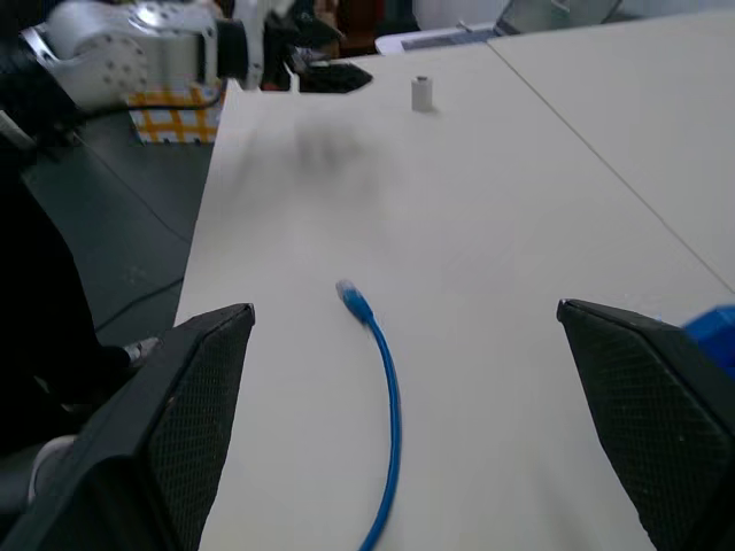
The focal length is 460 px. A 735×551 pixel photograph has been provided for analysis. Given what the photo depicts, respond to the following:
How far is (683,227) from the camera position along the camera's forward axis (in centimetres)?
36.0

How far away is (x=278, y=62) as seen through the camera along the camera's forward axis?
16.17 inches

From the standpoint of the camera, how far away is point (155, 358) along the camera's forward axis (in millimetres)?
71

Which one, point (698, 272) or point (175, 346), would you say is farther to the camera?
point (698, 272)

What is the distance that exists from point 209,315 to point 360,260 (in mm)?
268

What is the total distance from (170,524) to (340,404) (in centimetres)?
21.2

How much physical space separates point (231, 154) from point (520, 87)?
36.4cm

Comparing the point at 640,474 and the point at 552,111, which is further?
the point at 552,111

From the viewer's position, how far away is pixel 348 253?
0.365 metres

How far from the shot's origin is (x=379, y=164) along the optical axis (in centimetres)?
45.9

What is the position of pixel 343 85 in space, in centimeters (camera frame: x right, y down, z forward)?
(-2.0, -20.0, 46.6)

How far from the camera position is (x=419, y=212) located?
1.301 ft

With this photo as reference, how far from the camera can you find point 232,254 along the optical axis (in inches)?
14.80

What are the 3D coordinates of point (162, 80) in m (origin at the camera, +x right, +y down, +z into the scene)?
(-0.166, -0.164, 0.370)

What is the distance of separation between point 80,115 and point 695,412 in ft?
1.375

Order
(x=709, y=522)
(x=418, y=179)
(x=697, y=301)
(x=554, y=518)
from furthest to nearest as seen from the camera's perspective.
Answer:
(x=418, y=179)
(x=697, y=301)
(x=554, y=518)
(x=709, y=522)

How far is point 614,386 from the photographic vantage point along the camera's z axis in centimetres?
8.2

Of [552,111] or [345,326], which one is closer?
[345,326]

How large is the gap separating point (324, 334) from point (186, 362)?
9.37 inches

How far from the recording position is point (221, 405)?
8.1cm

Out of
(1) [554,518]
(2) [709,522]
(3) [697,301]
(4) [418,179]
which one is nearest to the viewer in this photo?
(2) [709,522]

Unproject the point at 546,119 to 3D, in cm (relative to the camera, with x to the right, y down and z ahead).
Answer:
(20.3, -17.8, 50.4)

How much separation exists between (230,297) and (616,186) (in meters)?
0.347
